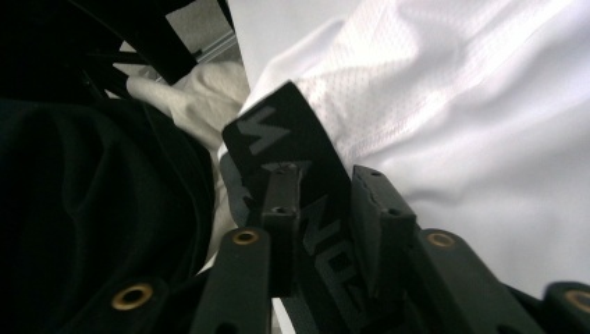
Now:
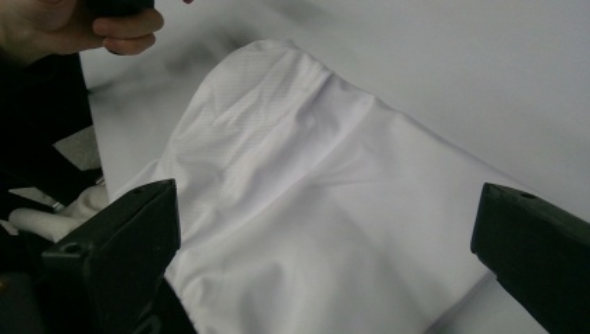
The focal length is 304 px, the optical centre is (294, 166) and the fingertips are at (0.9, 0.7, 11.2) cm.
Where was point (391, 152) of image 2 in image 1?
out of view
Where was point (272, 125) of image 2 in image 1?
out of view
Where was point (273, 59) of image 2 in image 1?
out of view
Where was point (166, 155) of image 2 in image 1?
[368, 7]
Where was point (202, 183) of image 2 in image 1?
[435, 56]
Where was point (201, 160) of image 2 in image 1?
[434, 21]
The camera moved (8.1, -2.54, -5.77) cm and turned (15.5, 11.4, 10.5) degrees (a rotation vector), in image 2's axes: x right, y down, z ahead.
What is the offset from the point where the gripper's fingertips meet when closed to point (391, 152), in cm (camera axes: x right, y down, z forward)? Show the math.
In image 1: out of view, so can't triangulate
Depth by eye ≈ 18.0 cm
Right of the camera = (x − centre x) × depth / focal length = (391 − 294) × 18.0 / 304 = 5.7 cm
Down from the camera = (y − centre y) × depth / focal length = (152 − 166) × 18.0 / 304 = -0.8 cm
From the fingertips = (right, down, depth) − fingertips = (5.7, -0.8, 18.0) − (0.9, 0.7, 11.2) = (4.8, -1.5, 6.8) cm
Is that point where the fingertips would close? no
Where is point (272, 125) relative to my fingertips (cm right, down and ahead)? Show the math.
In image 1: out of view, so can't triangulate
Depth by eye ≈ 19.6 cm
Right of the camera = (x − centre x) × depth / focal length = (272 − 294) × 19.6 / 304 = -1.4 cm
Down from the camera = (y − centre y) × depth / focal length = (125 − 166) × 19.6 / 304 = -2.6 cm
From the fingertips = (right, down, depth) − fingertips = (-1.4, -2.6, 19.6) − (0.9, 0.7, 11.2) = (-2.3, -3.3, 8.4) cm
Is that point where the fingertips would close? no
